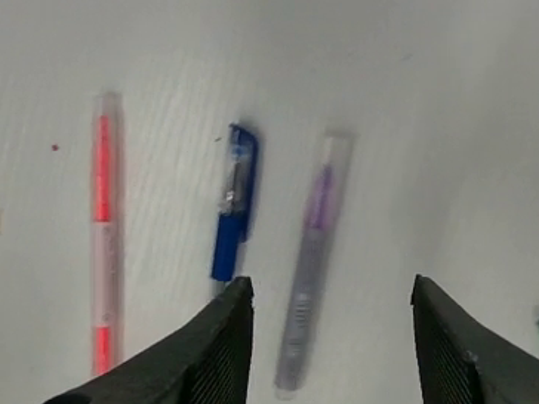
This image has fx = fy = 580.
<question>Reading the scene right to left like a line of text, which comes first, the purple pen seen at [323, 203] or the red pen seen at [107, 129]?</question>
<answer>The purple pen</answer>
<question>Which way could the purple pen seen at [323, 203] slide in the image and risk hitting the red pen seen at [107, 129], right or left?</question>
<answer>Left</answer>
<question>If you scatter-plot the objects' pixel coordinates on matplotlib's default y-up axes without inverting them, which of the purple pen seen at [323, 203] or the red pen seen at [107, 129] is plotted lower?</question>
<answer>The red pen</answer>
